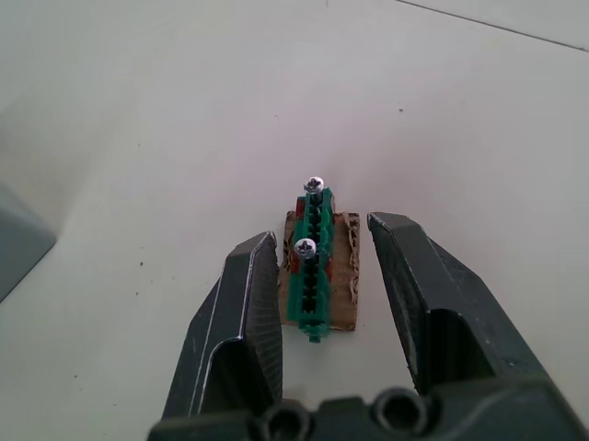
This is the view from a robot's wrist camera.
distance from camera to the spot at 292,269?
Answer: I'd estimate 0.114 meters.
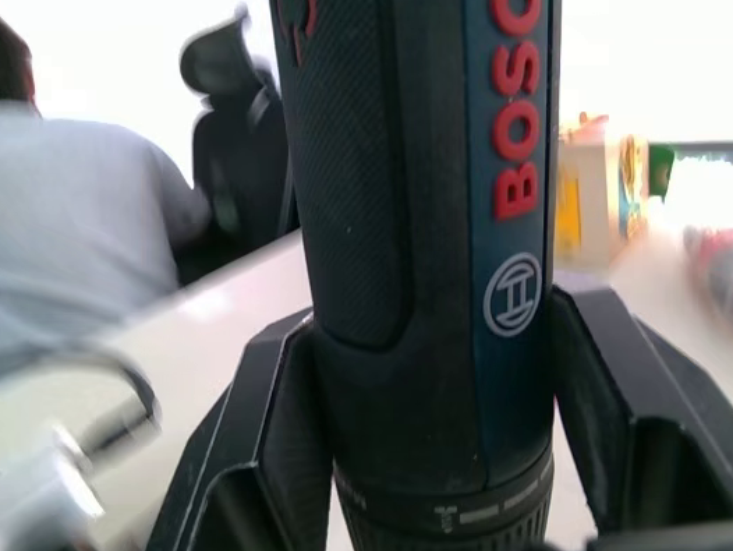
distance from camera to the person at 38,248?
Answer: I'd estimate 0.866 meters.
